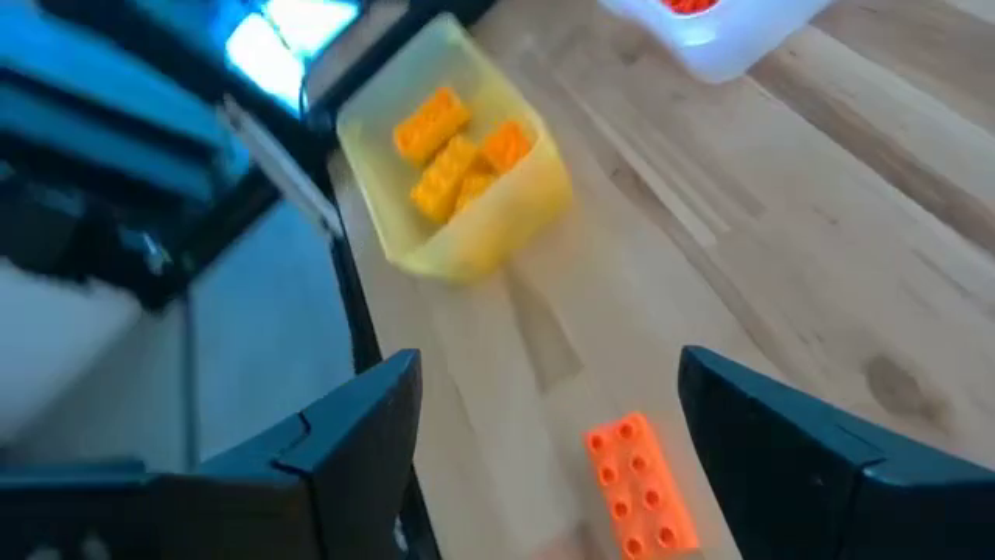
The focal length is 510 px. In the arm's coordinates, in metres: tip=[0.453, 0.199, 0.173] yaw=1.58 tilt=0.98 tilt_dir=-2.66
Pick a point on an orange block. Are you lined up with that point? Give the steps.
Orange block: pixel (647, 511)
Going straight down, the gripper lands at: (732, 459)
Error right in the picture ≈ -0.036 m
Error up in the picture ≈ -0.023 m
Picture right, in the arm's axes = (cos(yaw), sin(yaw)) = (cos(1.58), sin(1.58)) = (-0.009, 1.000)
Picture up, in the arm's axes = (-sin(yaw), cos(yaw)) = (-1.000, -0.009)
Move = error right * picture right + error up * picture up = -0.036 * (-0.009, 1.000) + (-0.023) * (-1.000, -0.009) = (0.023, -0.036) m
Target = tip + move = (0.453, 0.199) + (0.023, -0.036) = (0.476, 0.163) m
Length of the move = sqrt(0.023^2 + (-0.036)^2) = 0.043 m
Lined up (within 0.02 m)? 0.043 >= 0.02, so no
